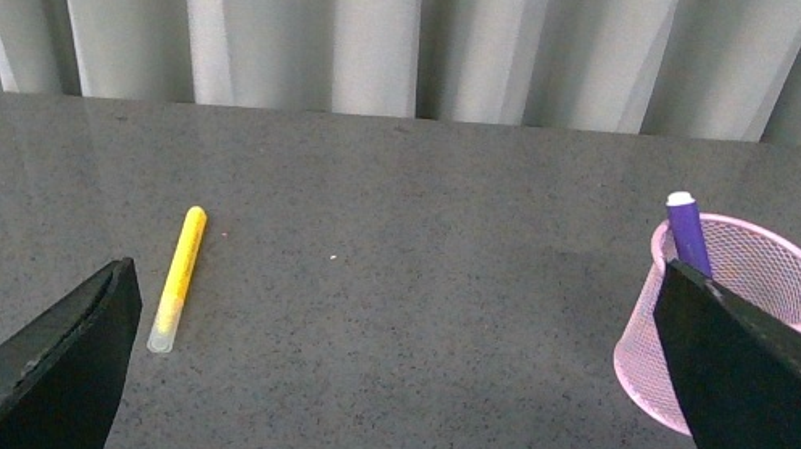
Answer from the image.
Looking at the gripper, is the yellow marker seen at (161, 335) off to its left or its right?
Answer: left
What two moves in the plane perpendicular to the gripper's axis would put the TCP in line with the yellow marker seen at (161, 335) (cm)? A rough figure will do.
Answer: left 12 cm and down 23 cm
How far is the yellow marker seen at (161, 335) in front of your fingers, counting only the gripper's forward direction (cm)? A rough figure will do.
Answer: 21 cm
